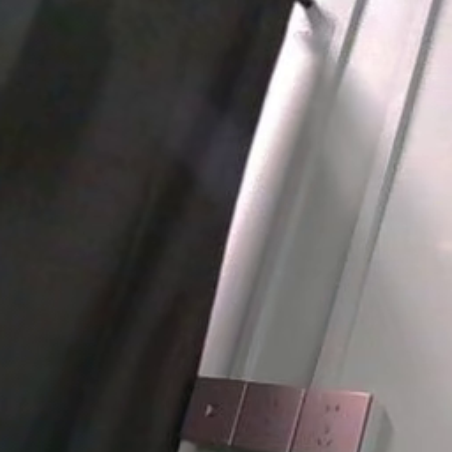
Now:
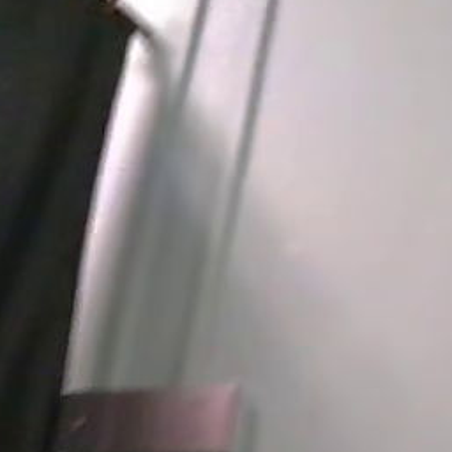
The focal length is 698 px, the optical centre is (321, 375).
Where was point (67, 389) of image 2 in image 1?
[203, 372]
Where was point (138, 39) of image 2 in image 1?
[300, 9]
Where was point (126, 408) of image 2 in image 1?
[257, 402]
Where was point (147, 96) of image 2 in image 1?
[305, 69]
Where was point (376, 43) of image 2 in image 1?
out of view
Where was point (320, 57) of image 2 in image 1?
out of view
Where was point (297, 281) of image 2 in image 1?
[449, 283]
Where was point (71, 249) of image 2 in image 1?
[216, 228]
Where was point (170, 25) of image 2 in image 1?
out of view
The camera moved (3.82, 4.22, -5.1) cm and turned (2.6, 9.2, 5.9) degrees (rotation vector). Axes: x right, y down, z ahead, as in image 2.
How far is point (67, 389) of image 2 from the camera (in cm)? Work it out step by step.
In image 1: (203, 372)
Lens distortion: small
With the camera's turn undone = (203, 372) rotated by (-2.6, -9.2, -5.9) degrees = (85, 423)
Disparity in y = 423 - 389 = 34 px
Pixels from centre = 423 - 375 = 48 px
Depth = (focal length * move down - pixels from centre * move ahead) / disparity = (698 * 4.22 - 48 * (-5.1)) / 34 = (2945.56 - (-244.8)) / 34 = 3190.36 / 34 = 93.8 cm
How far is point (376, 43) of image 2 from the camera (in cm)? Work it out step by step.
In image 1: out of view, so can't triangulate
Estimated depth: about 100.9 cm
